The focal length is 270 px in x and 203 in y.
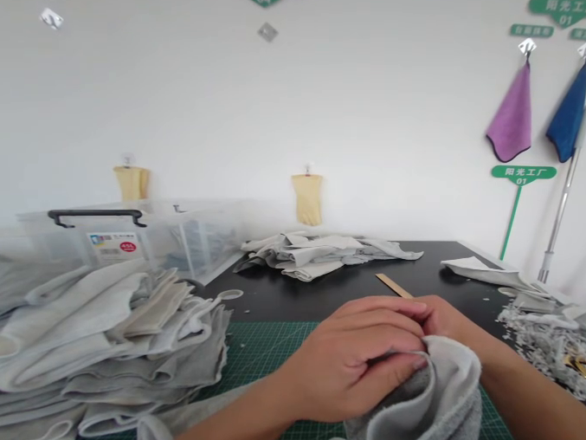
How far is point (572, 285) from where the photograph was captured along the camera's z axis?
111.8cm

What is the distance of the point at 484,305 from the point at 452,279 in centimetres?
22.5

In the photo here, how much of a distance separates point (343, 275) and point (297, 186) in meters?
0.603

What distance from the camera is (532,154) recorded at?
1.009 meters

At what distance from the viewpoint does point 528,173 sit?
106.8 centimetres

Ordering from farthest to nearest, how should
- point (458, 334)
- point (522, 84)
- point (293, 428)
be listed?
point (522, 84) → point (293, 428) → point (458, 334)

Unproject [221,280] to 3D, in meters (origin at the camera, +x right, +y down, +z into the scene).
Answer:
(-0.219, 0.265, 0.924)

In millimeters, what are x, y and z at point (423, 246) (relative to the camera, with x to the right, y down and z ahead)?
(604, 163, 1131)

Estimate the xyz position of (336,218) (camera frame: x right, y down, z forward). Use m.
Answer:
(0.212, -0.006, 1.260)

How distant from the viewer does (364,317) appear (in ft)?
0.586

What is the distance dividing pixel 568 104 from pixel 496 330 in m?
1.292

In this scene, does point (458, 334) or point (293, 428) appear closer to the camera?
point (458, 334)

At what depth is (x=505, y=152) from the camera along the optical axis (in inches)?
40.48

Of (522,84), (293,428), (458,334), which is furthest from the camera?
(522,84)

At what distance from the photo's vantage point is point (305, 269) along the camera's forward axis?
0.838m

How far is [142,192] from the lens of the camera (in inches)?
58.66

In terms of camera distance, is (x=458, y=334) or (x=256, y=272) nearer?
(x=458, y=334)

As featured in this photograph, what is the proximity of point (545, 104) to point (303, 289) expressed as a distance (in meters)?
1.368

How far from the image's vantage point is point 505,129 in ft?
3.288

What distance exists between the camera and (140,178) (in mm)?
1484

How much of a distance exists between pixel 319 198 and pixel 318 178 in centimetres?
11.8

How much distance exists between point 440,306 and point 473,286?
665 millimetres
